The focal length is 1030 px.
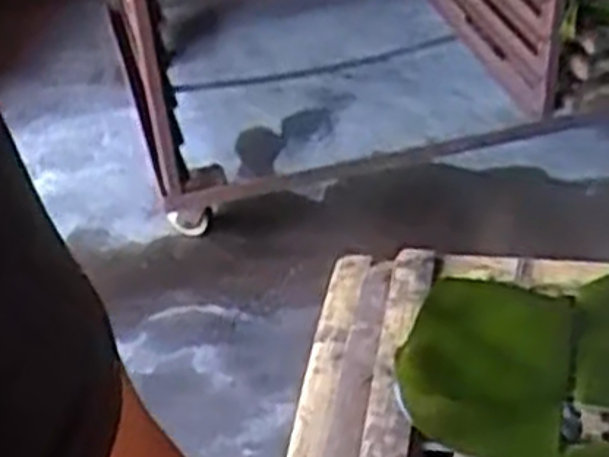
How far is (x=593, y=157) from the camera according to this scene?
9.366ft

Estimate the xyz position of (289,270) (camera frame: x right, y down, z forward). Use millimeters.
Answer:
(-40, 107, 2618)

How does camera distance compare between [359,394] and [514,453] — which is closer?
[514,453]

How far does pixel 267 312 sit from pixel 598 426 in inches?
59.48

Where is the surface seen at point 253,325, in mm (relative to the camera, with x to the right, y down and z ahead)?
(-112, 215, 2254)

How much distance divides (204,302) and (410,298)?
1553mm

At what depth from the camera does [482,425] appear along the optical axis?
29.95 inches

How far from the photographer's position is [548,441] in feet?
2.43

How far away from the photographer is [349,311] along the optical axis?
0.95 meters

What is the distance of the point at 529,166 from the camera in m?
2.87

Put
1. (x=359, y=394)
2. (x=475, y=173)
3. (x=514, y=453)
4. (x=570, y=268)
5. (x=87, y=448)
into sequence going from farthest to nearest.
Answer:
(x=475, y=173) > (x=570, y=268) > (x=359, y=394) > (x=514, y=453) > (x=87, y=448)

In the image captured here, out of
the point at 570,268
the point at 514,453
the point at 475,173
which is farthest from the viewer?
the point at 475,173

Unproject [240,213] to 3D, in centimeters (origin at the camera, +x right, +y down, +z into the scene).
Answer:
(-17.1, -4.0, 275.3)

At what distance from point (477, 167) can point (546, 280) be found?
2001 millimetres

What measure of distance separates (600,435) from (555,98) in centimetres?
210.1

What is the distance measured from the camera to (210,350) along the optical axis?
2.30 metres

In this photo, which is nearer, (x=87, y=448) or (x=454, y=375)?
(x=87, y=448)

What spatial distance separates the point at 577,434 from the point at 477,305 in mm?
170

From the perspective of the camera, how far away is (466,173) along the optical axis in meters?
2.83

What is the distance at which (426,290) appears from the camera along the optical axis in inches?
34.94

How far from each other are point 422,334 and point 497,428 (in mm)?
115

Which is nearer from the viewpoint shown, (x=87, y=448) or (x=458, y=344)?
(x=87, y=448)

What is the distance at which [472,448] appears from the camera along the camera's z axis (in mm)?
750
